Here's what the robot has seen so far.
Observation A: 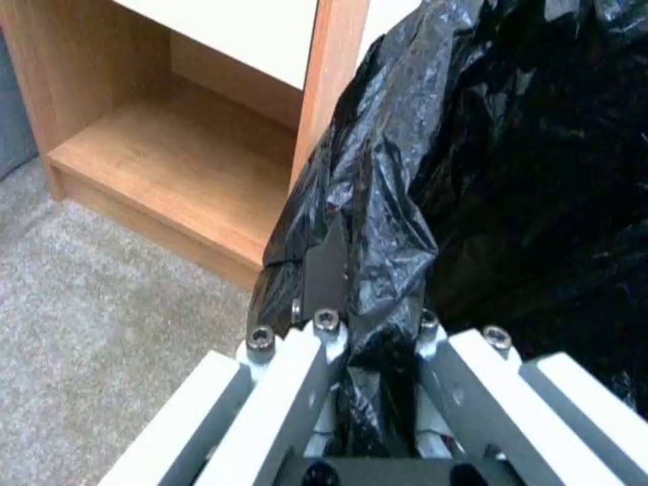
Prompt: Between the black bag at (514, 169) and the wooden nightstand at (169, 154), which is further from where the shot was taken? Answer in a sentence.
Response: The wooden nightstand sits farther back.

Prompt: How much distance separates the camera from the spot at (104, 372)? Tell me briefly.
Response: Somewhere near 0.408 m.

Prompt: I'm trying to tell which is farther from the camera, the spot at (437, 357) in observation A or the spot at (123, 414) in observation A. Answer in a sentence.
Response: The spot at (123, 414) in observation A lies farther out.

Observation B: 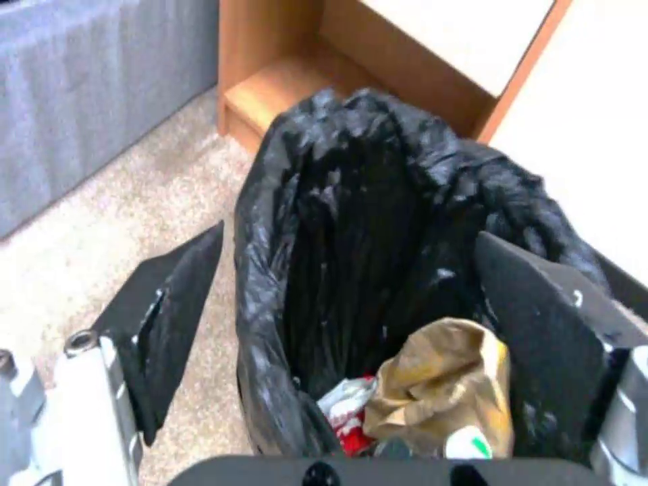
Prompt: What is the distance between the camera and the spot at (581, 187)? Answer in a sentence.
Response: I'd say 0.627 m.

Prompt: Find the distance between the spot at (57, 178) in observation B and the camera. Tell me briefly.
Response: Around 0.445 m.

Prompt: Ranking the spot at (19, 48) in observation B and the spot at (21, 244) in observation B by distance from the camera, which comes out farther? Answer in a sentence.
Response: The spot at (21, 244) in observation B is more distant.

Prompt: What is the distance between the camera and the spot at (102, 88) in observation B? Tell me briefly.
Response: 0.450 m, roughly.

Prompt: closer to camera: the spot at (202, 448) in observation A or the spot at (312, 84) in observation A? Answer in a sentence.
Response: The spot at (202, 448) in observation A sits closer.

